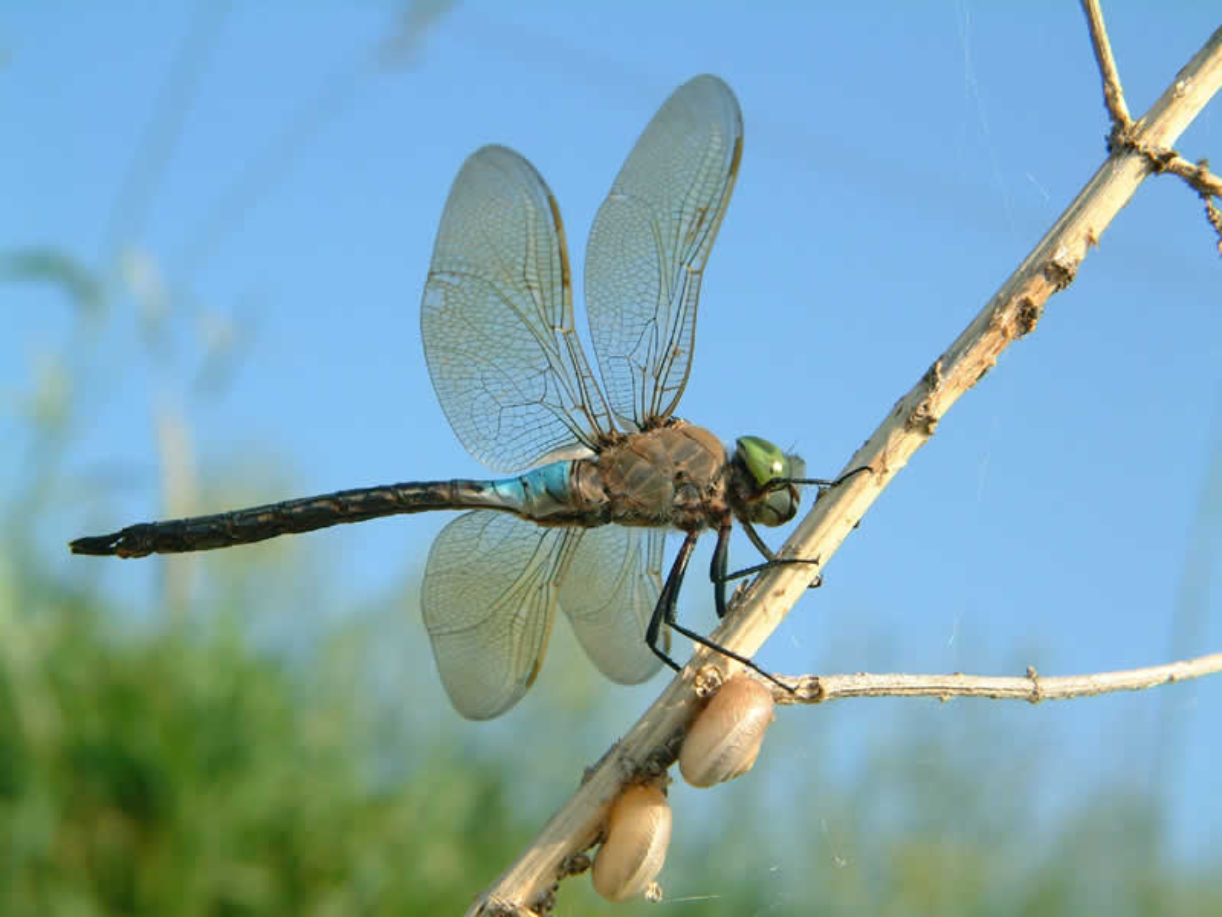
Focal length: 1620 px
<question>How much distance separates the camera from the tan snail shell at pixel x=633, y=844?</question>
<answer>14.0 cm</answer>
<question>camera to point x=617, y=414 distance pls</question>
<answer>19.5 cm</answer>
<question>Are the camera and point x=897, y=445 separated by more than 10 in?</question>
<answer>no</answer>
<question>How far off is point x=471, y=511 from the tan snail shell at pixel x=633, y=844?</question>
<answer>7.0 cm</answer>
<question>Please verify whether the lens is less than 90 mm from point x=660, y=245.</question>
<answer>no</answer>
